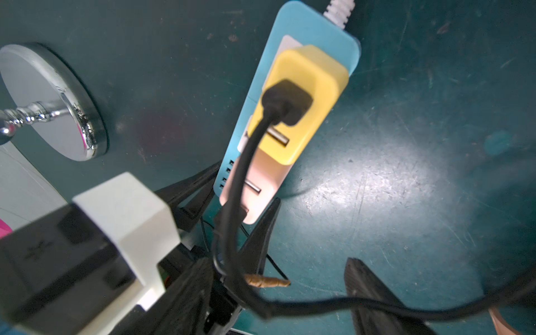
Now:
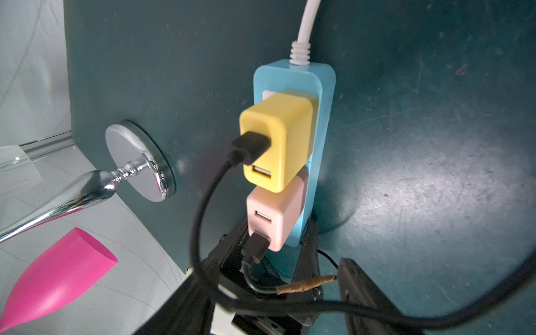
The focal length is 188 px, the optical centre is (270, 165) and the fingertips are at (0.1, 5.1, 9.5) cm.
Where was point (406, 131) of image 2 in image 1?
[382, 91]
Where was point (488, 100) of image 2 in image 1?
[459, 64]
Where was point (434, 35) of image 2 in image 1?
out of view
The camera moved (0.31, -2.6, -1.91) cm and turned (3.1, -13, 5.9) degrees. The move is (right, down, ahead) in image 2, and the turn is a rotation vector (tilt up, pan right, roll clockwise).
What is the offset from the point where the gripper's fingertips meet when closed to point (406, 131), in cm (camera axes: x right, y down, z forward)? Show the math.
Match in image 1: (382, 91)
Lens distortion: small
With the camera's turn undone = (382, 91) rotated by (-3.1, 13, -5.9) degrees = (436, 75)
Shift in y = 75 − 131 = -56 px
Pixels from centre = 75 − 165 = -90 px
Depth = (focal length × move down − pixels from centre × move ahead) / shift = (188 × (-2.6) − (-90) × (-1.91)) / (-56) = (-488.8 − 171.9) / (-56) = -660.7 / (-56) = 11.8 cm
Right of the camera = (x − centre x) × depth / focal length = (406 − 270) × 11.8 / 188 = 8.5 cm
Down from the camera = (y − centre y) × depth / focal length = (131 − 165) × 11.8 / 188 = -2.1 cm
Offset = (right, down, depth) − fingertips = (8.5, -2.1, 11.8) − (0.1, 5.1, 9.5) = (8.4, -7.2, 2.3) cm
Would the fingertips close on that exact spot? no
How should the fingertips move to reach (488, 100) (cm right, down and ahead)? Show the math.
Match in image 1: (459, 64)
Lens distortion: small
With the camera's turn undone = (459, 64) rotated by (-3.1, 13, -5.9) degrees = (545, 21)
Shift in y = 21 − 100 = -79 px
Pixels from centre = 21 − 165 = -144 px
Depth = (focal length × move down − pixels from centre × move ahead) / shift = (188 × (-2.6) − (-144) × (-1.91)) / (-79) = (-488.8 − 275.04) / (-79) = -763.84 / (-79) = 9.7 cm
Right of the camera ≈ 11.3 cm
Down from the camera ≈ -3.1 cm
Offset = (right, down, depth) − fingertips = (11.3, -3.1, 9.7) − (0.1, 5.1, 9.5) = (11.2, -8.2, 0.2) cm
Would the fingertips close on that exact spot? no
